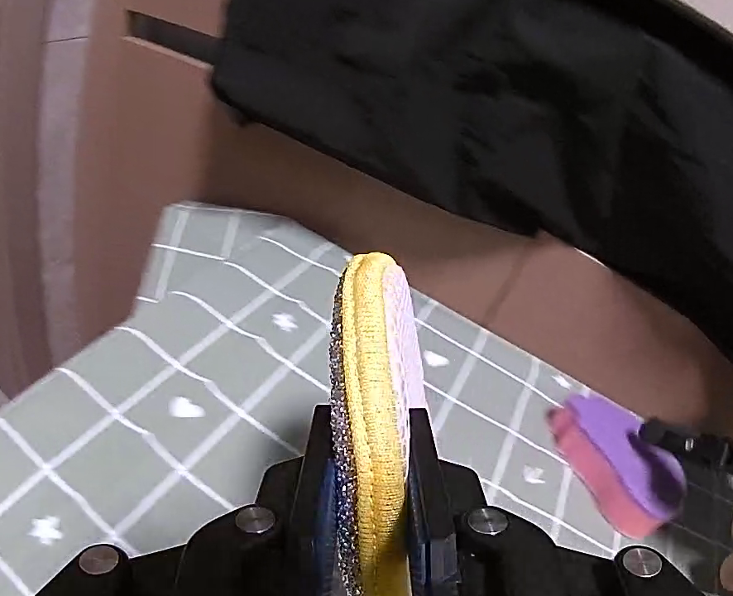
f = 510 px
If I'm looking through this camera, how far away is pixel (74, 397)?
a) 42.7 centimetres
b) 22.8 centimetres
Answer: b)
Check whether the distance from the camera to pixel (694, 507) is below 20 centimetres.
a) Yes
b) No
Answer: b)
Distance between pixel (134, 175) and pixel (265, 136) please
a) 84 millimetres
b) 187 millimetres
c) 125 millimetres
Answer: b)
